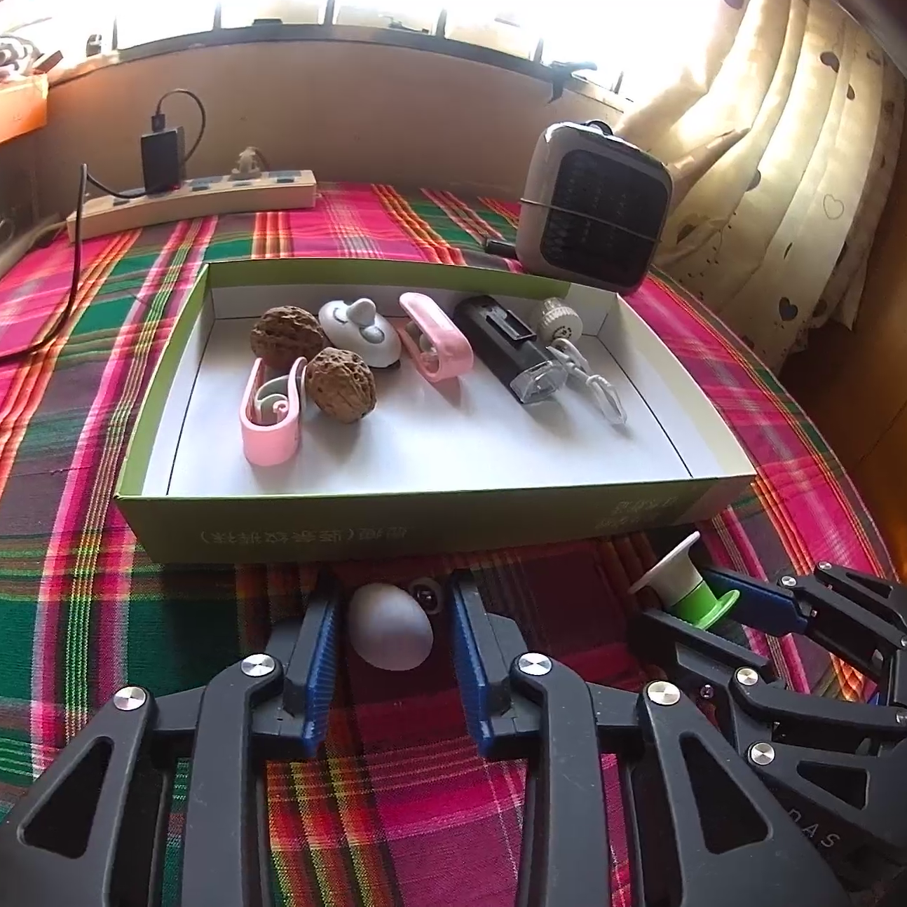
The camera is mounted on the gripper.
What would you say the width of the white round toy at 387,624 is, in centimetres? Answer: Looks like 2.1 centimetres.
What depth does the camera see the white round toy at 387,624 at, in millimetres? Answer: Looks like 102 millimetres.
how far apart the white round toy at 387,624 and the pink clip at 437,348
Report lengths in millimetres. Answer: roughly 122 millimetres
